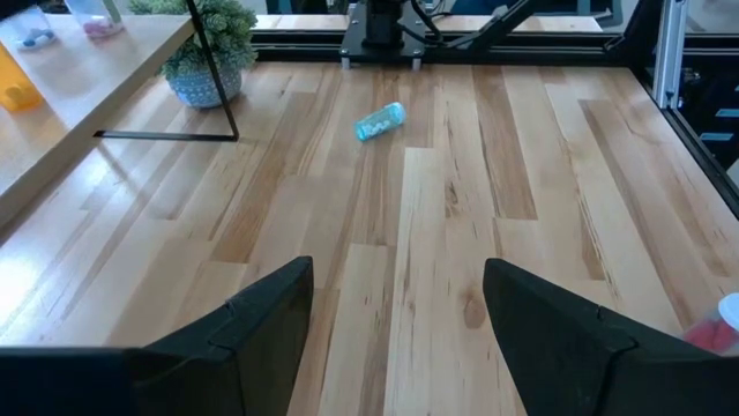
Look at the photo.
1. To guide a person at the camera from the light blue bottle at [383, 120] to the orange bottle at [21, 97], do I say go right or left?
left
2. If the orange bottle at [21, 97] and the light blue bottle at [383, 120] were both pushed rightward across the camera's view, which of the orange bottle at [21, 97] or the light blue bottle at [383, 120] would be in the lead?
the light blue bottle
